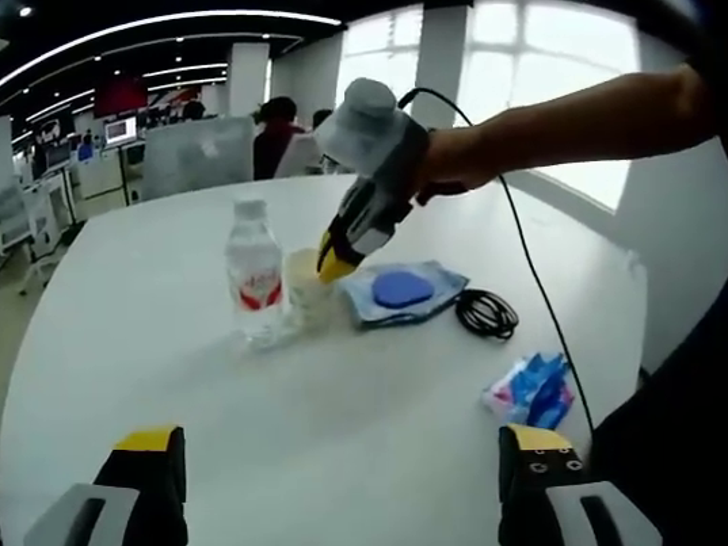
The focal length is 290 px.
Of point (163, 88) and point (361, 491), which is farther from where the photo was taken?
point (163, 88)

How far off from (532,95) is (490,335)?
2.778 metres

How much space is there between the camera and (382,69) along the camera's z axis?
3.428 metres

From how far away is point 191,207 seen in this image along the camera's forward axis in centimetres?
71.5

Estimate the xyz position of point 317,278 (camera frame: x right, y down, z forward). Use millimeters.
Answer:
(-53, 6, 331)

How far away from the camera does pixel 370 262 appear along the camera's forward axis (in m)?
0.530

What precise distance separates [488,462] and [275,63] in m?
7.830

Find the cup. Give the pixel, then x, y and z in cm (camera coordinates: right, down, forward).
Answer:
(304,287), at (-7.1, 1.7, 33.5)

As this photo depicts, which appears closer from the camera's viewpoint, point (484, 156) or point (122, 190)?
point (484, 156)

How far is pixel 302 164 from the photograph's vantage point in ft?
5.220

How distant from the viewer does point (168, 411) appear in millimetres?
227

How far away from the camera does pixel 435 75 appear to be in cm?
277.7

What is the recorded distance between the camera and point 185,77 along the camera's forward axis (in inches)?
164.29

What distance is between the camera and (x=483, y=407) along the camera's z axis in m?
0.282

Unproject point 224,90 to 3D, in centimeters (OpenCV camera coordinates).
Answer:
(-292.6, -398.7, 470.9)

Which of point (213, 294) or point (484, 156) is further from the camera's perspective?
point (213, 294)

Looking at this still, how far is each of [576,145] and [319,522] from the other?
15.50 inches

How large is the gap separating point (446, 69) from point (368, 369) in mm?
3537
